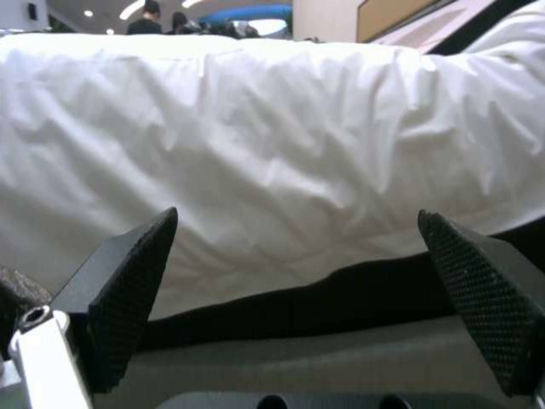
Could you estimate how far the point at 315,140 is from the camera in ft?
1.227

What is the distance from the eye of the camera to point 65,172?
323 mm

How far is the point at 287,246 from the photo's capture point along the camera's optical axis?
0.373 metres

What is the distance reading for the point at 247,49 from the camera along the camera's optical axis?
383mm

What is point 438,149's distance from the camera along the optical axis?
389 millimetres

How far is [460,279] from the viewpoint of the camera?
96mm

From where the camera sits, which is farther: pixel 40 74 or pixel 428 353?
pixel 428 353

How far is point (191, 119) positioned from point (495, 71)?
458 mm

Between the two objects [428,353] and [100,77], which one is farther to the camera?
[428,353]

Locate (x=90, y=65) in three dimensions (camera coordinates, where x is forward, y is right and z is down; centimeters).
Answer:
(34.1, -22.8, -13.0)

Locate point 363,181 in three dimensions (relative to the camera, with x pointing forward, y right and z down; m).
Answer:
(0.378, 0.123, -0.023)

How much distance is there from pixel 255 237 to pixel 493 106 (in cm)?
37.8

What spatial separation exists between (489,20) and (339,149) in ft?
1.304

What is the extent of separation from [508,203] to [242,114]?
0.415 meters

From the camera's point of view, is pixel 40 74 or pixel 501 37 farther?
pixel 501 37

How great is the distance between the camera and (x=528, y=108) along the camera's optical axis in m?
0.411

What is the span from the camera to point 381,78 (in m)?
0.400

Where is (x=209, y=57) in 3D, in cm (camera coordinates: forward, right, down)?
(37.3, -8.7, -14.9)

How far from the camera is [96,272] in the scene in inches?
3.16

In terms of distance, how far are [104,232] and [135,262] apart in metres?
0.293

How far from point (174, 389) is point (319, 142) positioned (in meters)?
0.350
